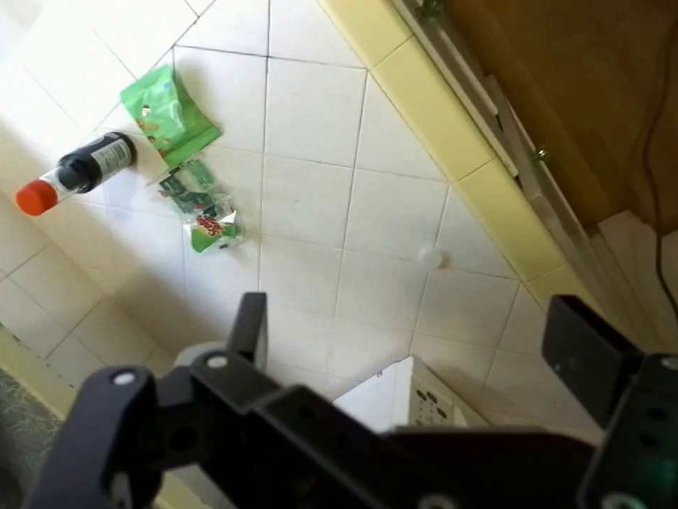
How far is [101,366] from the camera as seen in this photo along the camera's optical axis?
2.294 feet

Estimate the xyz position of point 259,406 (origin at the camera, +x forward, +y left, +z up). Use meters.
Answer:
(0.092, 0.014, -0.027)

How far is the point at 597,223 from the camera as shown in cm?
149.2

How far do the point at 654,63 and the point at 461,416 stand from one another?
105.3cm

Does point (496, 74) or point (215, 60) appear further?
point (496, 74)

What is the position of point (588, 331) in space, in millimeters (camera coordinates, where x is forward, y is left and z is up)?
(139, -64, -20)

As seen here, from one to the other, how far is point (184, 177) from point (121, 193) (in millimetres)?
104

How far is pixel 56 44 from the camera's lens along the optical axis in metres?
0.582

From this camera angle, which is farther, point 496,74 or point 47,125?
point 496,74

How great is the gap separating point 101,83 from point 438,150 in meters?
0.399

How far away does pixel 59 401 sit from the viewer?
33.5cm

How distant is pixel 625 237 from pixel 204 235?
1203mm

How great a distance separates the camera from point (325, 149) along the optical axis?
23.22 inches

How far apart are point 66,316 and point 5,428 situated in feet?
1.217

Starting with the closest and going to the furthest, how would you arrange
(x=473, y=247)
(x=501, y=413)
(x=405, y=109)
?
(x=405, y=109) < (x=473, y=247) < (x=501, y=413)

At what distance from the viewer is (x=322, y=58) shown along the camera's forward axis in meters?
0.542

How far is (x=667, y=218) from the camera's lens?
4.729 feet

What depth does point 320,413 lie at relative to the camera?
91 mm

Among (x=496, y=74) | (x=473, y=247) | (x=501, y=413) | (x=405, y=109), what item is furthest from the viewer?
(x=496, y=74)

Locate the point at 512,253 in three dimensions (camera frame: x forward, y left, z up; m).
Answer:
(0.609, -0.198, 0.001)

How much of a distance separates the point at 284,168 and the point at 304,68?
0.116 m

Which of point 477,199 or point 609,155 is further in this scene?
point 609,155

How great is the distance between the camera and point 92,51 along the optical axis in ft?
1.899
